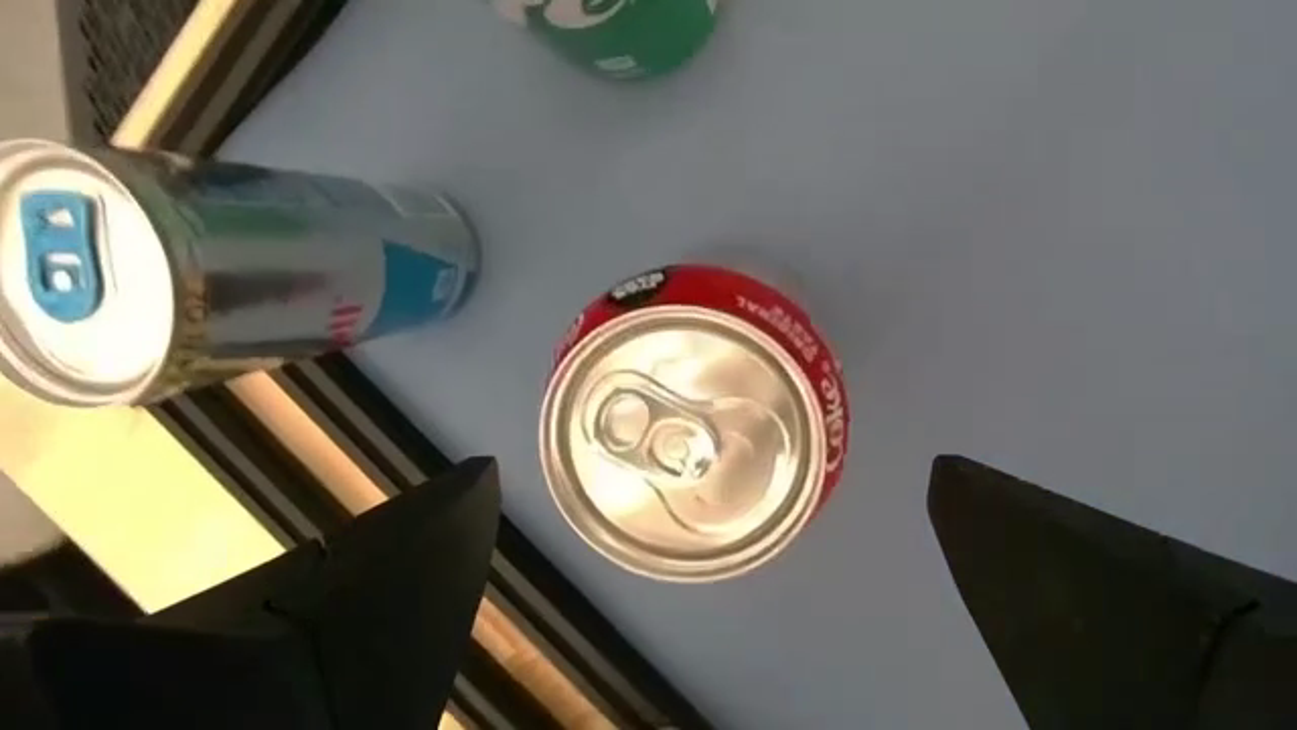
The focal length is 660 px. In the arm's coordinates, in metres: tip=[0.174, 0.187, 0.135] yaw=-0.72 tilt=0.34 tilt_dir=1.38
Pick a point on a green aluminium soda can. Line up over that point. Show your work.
Green aluminium soda can: at (629, 39)
Going straight down, the gripper lands at: (718, 479)
Offset right in the picture ≈ -0.028 m
Offset up in the picture ≈ 0.102 m
Picture right, in the arm's axes = (cos(yaw), sin(yaw)) = (cos(-0.72), sin(-0.72)) = (0.752, -0.659)
Picture up, in the arm's axes = (-sin(yaw), cos(yaw)) = (0.659, 0.752)
Move = offset right * picture right + offset up * picture up = -0.028 * (0.752, -0.659) + 0.102 * (0.659, 0.752) = (0.046, 0.095) m
Target = tip + move = (0.174, 0.187) + (0.046, 0.095) = (0.220, 0.282) m
Length of the move = sqrt(0.046^2 + 0.095^2) = 0.106 m
Lined up already (within 0.02 m)? 0.106 >= 0.02, so no
